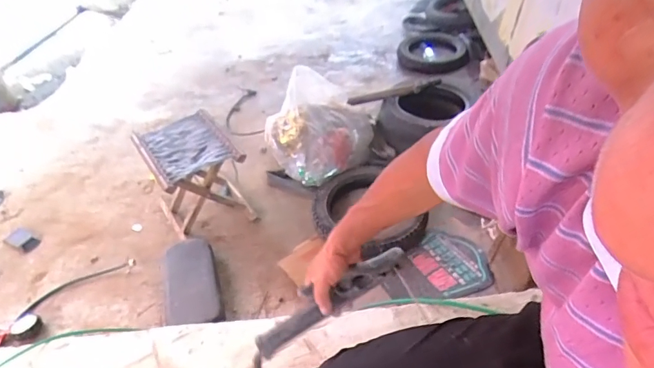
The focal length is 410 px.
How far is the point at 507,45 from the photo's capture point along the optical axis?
1.461 meters

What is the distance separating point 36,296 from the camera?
1.212 metres

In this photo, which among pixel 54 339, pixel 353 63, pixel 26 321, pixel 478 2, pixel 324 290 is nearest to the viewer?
pixel 324 290

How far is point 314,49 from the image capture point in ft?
6.996

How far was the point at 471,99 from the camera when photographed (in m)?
1.538

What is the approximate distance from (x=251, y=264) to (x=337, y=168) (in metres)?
0.429

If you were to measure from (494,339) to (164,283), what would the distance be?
1.004 metres

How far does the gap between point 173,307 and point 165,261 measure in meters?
0.173

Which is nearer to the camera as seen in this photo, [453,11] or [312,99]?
[312,99]

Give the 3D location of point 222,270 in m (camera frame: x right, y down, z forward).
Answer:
(-0.311, 0.255, 1.225)

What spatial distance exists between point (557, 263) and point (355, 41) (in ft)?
7.132

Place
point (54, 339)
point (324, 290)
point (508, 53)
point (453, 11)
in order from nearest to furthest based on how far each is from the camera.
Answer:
point (324, 290) < point (54, 339) < point (508, 53) < point (453, 11)

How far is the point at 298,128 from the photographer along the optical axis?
1.346 meters

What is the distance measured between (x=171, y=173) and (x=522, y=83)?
1056 millimetres

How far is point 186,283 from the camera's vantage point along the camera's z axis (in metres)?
1.161

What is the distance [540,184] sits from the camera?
26.9 cm

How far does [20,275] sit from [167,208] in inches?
18.94

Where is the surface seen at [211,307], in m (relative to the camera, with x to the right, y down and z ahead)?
(-0.321, 0.344, 1.149)

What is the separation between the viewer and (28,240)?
1.390 meters

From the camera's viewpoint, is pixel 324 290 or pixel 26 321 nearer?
pixel 324 290

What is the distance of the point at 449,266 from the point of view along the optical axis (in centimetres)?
120.8

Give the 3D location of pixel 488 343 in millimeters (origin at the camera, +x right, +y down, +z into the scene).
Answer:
(147, 145, 378)

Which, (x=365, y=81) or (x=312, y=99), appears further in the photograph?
(x=365, y=81)
